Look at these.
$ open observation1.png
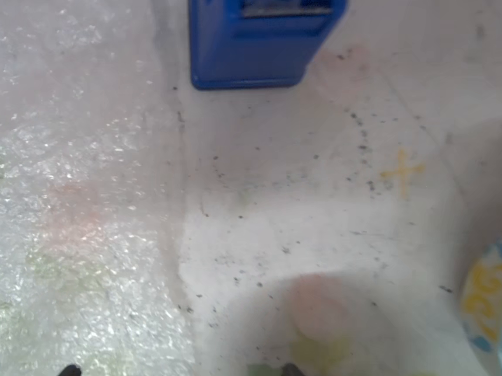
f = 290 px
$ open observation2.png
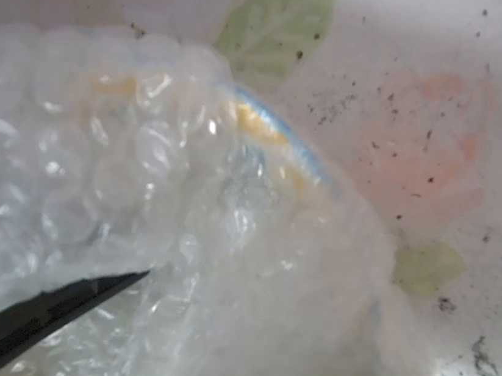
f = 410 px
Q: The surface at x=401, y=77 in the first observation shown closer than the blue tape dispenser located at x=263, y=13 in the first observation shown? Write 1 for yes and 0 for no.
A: 0
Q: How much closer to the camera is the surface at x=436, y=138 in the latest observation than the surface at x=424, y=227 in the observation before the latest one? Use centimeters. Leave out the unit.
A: 7.9
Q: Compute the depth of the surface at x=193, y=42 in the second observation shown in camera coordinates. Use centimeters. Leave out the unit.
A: 15.4
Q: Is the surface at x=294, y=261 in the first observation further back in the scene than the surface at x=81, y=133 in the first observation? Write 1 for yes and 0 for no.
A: 1
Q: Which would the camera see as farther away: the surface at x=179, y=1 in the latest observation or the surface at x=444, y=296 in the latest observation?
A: surface at x=179, y=1 in the latest observation
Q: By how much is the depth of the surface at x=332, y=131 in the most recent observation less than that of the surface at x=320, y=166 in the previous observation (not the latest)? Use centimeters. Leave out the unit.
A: 5.1
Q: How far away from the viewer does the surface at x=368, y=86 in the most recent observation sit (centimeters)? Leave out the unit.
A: 13.4
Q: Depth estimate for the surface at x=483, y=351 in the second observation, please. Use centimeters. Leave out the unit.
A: 12.1
